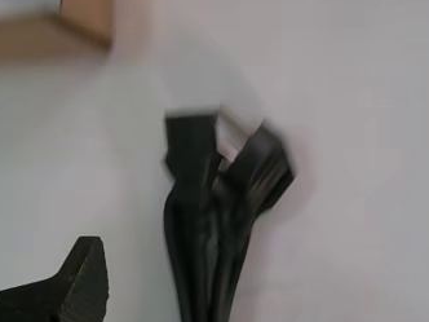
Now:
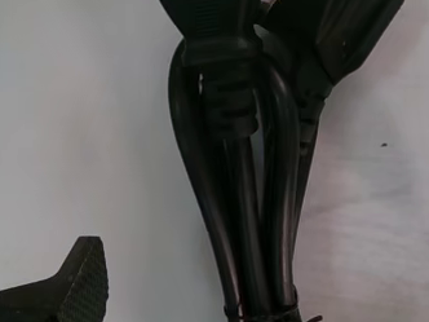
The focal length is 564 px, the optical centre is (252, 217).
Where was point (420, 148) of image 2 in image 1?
[307, 261]
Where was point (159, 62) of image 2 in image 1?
[161, 195]
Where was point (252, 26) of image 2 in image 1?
[211, 183]
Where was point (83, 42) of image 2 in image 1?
[118, 178]
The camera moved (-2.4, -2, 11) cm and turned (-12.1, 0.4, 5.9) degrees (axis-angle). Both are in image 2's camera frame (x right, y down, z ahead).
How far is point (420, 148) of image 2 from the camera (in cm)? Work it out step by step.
In image 1: (307, 261)
Lens distortion: small
Without the rotation = (307, 261) rotated by (12.1, -0.4, -5.9) degrees = (301, 136)
Shift in x = 301 - 420 = -119 px
Pixels from centre = 301 - 252 = 49 px
Depth = (focal length * move right - pixels from centre * move ahead) / shift = (564 * (-2.4) - 49 * 11) / (-119) = (-1353.6 - 539) / (-119) = -1892.6 / (-119) = 15.9 cm
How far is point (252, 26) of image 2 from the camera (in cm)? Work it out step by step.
In image 1: (211, 183)
Lens distortion: small
Without the rotation = (211, 183) rotated by (12.1, -0.4, -5.9) degrees = (196, 65)
Shift in x = 196 - 252 = -56 px
Pixels from centre = 196 - 252 = -56 px
Depth = (focal length * move right - pixels from centre * move ahead) / shift = (564 * (-2.4) - (-56) * 11) / (-56) = (-1353.6 - (-616)) / (-56) = -737.6 / (-56) = 13.2 cm
